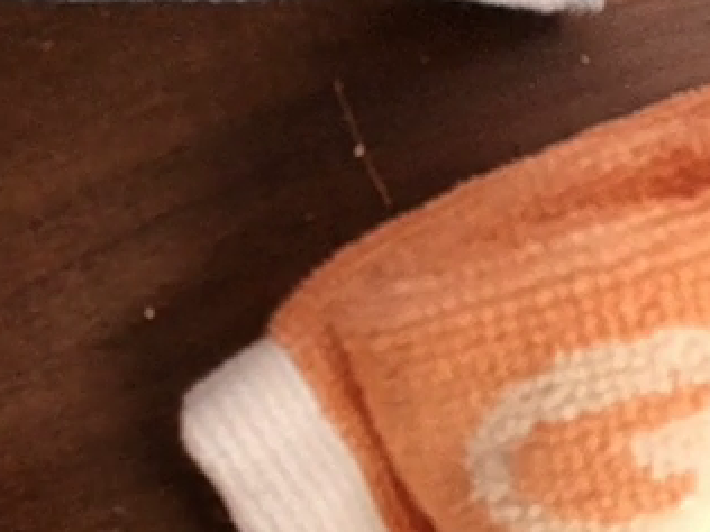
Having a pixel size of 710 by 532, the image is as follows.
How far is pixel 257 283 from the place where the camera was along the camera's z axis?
92 millimetres

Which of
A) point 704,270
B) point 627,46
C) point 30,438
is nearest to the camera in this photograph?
point 704,270

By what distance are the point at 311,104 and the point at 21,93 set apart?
3.7cm

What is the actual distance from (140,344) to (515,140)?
6.2cm

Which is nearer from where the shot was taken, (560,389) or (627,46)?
(560,389)

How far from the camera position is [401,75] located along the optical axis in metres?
0.104

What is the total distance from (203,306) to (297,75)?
3.3cm

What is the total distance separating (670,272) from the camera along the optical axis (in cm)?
5.4

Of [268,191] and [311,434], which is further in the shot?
[268,191]

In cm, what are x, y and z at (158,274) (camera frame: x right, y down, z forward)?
(-2.3, 0.1, 8.7)

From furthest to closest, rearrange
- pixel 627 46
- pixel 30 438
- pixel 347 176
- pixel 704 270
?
pixel 627 46 → pixel 347 176 → pixel 30 438 → pixel 704 270

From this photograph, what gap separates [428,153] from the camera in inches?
4.11

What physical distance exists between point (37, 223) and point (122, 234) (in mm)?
10

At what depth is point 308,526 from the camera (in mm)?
61

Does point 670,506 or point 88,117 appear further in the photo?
point 88,117

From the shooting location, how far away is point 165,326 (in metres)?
0.087

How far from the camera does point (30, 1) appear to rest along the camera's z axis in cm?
8.5

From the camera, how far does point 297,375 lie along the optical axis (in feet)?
0.204

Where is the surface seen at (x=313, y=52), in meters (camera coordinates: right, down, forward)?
(-0.006, -0.029, 0.099)

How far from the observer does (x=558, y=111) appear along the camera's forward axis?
0.380 ft

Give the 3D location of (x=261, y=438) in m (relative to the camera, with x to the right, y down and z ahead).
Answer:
(-0.008, 0.014, 0.062)
